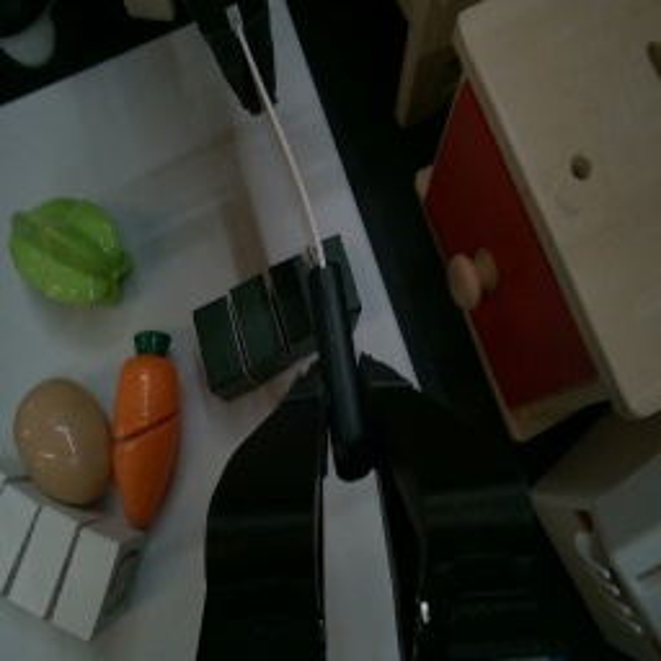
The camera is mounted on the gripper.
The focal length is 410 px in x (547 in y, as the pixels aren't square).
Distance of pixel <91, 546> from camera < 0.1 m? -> No
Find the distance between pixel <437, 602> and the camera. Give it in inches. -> It's 2.7 in away.
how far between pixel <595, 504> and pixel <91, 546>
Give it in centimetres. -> Around 24.6 cm, point to point.
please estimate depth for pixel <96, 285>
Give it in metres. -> 0.249 m from the camera.
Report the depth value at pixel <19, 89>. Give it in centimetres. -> The camera is 31.5 cm from pixel <19, 89>.
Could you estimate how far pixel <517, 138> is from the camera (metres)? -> About 0.175 m.
